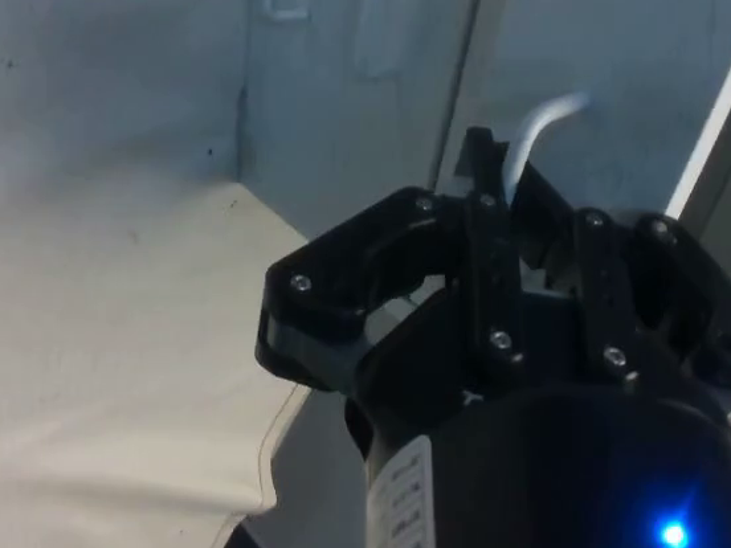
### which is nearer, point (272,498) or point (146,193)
point (146,193)

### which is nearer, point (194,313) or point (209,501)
point (194,313)

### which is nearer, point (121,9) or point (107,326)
point (121,9)

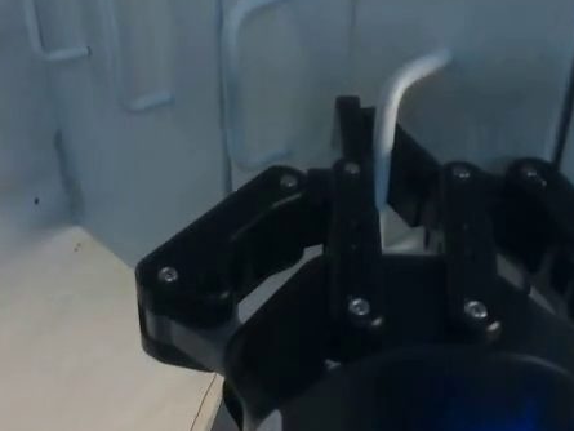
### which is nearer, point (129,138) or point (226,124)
point (226,124)

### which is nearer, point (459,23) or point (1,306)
point (459,23)

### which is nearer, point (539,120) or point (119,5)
point (539,120)

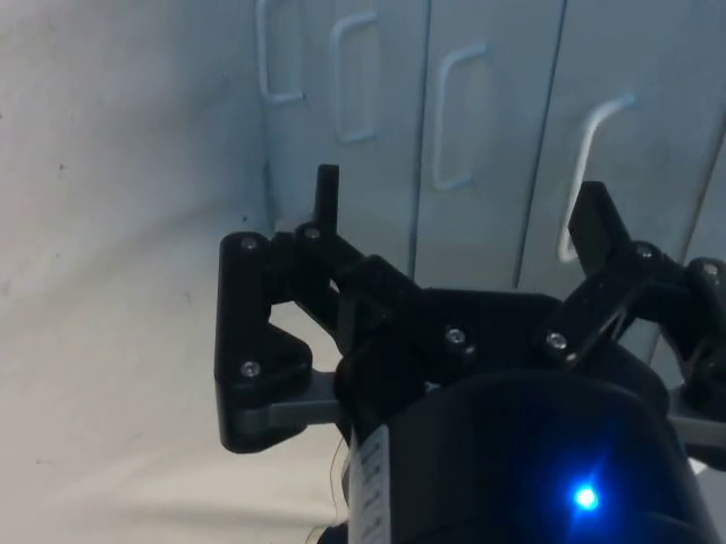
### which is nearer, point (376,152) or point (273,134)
point (376,152)

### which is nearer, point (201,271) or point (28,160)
point (28,160)

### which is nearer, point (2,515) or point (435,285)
point (435,285)

